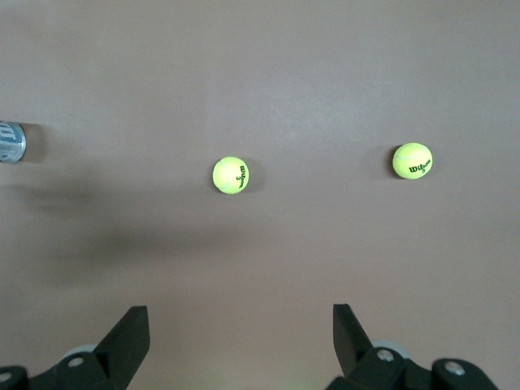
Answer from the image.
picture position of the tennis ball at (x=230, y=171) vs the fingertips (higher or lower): higher
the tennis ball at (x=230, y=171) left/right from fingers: left: 4.1 centimeters
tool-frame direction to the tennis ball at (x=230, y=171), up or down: up
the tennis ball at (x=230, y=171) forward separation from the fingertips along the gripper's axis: 40.3 centimeters
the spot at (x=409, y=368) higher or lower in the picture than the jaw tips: lower
